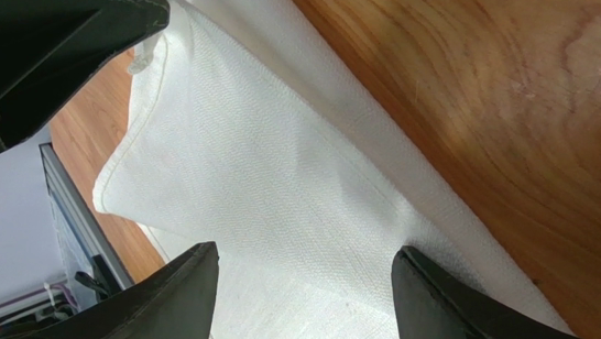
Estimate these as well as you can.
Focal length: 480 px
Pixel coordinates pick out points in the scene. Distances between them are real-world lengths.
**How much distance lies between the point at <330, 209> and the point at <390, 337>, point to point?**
5.4cm

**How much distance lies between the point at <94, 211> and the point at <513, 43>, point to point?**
50.8cm

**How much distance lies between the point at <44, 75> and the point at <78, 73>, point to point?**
1.1cm

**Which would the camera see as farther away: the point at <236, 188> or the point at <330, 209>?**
the point at <236, 188>

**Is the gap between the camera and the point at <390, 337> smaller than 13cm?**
nope

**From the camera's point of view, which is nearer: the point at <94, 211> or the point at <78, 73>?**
the point at <78, 73>

